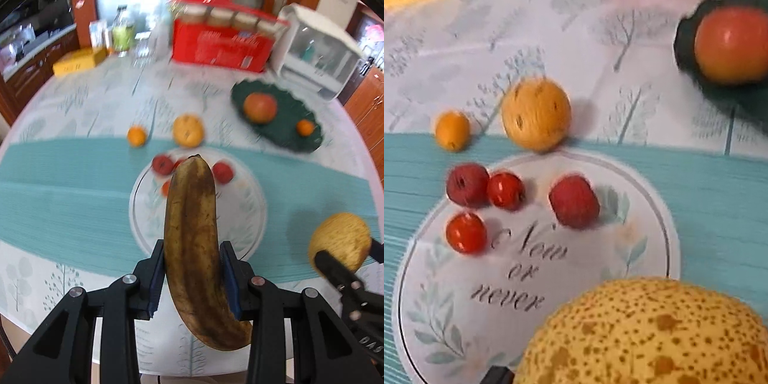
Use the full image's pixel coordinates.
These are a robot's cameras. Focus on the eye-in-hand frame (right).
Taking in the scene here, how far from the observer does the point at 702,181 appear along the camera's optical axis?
28.2 cm

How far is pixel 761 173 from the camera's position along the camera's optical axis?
0.896 ft

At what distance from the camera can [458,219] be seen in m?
0.288

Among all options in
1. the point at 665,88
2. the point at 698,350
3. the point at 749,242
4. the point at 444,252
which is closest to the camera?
the point at 698,350

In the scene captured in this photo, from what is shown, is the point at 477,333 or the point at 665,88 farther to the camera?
the point at 665,88

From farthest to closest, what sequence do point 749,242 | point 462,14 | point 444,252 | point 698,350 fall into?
point 462,14 > point 444,252 > point 749,242 > point 698,350

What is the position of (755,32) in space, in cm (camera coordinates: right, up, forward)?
(12.4, 12.1, 28.6)

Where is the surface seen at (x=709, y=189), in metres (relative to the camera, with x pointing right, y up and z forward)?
(0.086, 0.003, 0.276)

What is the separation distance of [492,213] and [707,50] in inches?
7.79

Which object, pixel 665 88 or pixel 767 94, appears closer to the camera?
pixel 767 94

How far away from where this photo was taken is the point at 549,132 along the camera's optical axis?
0.313 meters

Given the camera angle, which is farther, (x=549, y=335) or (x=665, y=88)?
(x=665, y=88)

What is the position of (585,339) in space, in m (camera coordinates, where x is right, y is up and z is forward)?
(0.002, -0.031, 0.090)

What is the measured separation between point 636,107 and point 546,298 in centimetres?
16.9

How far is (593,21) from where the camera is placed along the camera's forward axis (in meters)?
0.452

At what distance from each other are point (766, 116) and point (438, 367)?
0.905ft

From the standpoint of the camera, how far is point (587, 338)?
89mm

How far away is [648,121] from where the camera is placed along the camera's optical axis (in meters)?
0.332

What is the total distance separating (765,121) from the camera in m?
0.282

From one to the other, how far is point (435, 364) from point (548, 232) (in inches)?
4.45

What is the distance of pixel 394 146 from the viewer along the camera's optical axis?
0.405 meters

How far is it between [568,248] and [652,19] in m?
0.276
